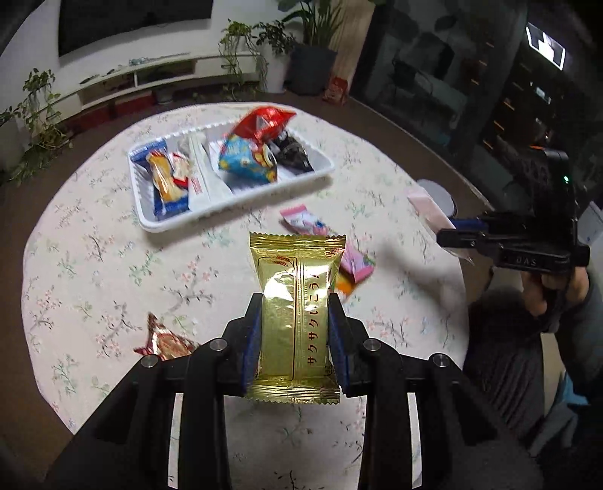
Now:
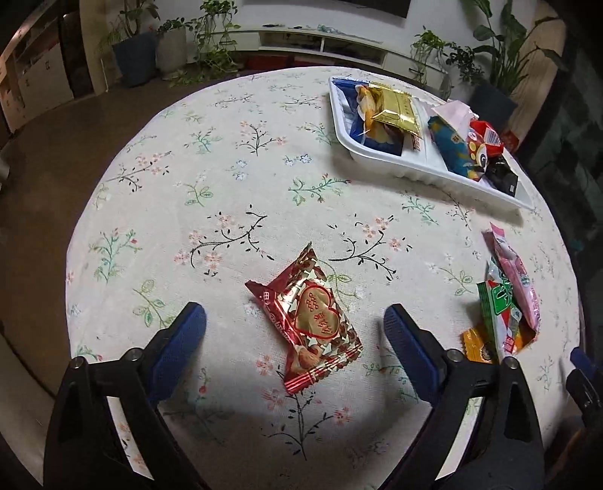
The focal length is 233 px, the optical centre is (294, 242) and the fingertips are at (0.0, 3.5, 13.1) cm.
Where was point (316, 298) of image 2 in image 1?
[166, 340]
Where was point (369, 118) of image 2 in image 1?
[161, 185]
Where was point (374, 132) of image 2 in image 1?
[169, 194]
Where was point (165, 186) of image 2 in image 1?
[65, 314]
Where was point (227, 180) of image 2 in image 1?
[94, 290]
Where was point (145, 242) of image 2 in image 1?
[78, 357]
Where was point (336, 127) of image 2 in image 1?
[137, 211]
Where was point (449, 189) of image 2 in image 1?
[241, 204]
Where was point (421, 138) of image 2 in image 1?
[199, 182]
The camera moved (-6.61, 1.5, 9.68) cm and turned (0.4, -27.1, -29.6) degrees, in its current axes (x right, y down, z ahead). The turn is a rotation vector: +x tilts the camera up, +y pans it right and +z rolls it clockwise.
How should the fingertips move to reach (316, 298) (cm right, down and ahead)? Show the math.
Match in image 1: (166, 340)
Lens distortion: too large to triangulate
Depth: about 11.8 cm
Right of the camera = (x - centre x) * depth / focal length = (316 - 294) * 11.8 / 233 = 1.1 cm
Down from the camera = (y - centre y) * depth / focal length = (298 - 242) * 11.8 / 233 = 2.8 cm
From the fingertips = (right, down, depth) - fingertips = (1.1, 2.8, 11.8) - (0.0, 3.5, 13.1) = (1.1, -0.7, -1.3) cm
Is that point where the fingertips would close? yes
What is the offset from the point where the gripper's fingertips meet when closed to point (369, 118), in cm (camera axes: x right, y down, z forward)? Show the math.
Match in image 1: (161, 185)
Lens distortion: too large to triangulate
Depth: about 21.3 cm
Right of the camera: about 7.9 cm
Down from the camera: about -13.3 cm
From the fingertips = (right, down, depth) - fingertips = (7.9, -13.3, 21.3) - (0.0, 3.5, 13.1) = (7.9, -16.8, 8.2) cm
Is that point where the fingertips would close? no
